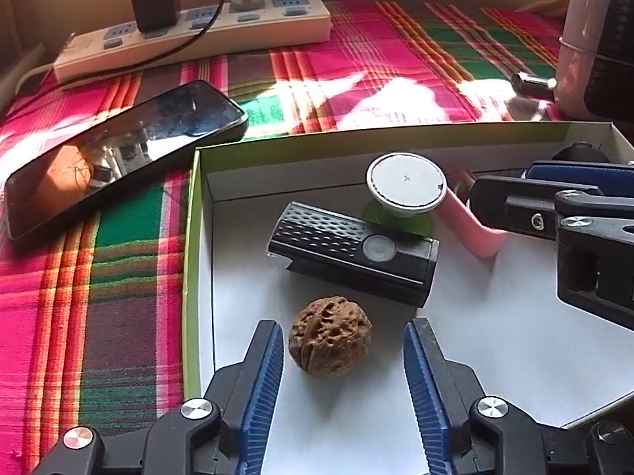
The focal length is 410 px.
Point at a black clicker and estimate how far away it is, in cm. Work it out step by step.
Location: (352, 251)
Endpoints: (273, 229), (433, 275)
Apparent span = √((433 - 273)² + (275 - 229)²) = 166 px
Real span ≈ 6.4 cm
Depth = focal length · real span / apparent span = 410 · 6.4 / 166 = 15.8 cm
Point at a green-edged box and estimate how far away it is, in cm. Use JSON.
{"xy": [192, 241], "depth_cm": 14.4}
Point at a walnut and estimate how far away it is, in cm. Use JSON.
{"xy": [330, 337], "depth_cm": 13.1}
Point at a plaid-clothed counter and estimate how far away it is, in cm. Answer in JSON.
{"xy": [46, 307], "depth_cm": 15.4}
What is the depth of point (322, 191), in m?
0.20
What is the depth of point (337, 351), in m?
0.13
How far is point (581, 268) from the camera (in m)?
0.07
